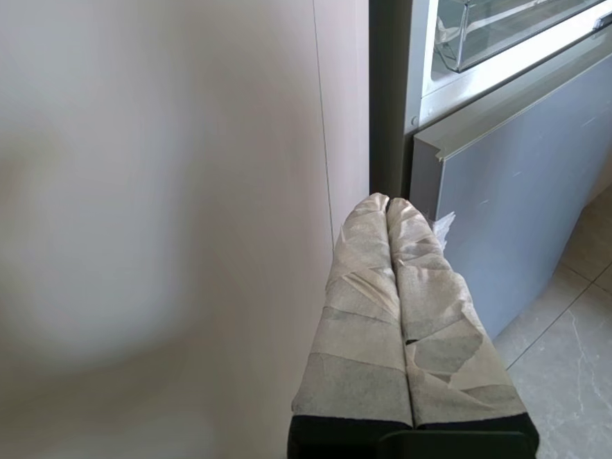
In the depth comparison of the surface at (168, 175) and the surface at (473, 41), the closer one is the surface at (168, 175).
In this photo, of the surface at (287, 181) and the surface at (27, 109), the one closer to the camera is the surface at (27, 109).
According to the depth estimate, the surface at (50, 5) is twenty-eight centimetres from the camera.
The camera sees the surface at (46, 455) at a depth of forty-eight centimetres.
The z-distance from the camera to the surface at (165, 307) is forty-seven centimetres.
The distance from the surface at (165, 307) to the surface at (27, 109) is twenty-three centimetres.
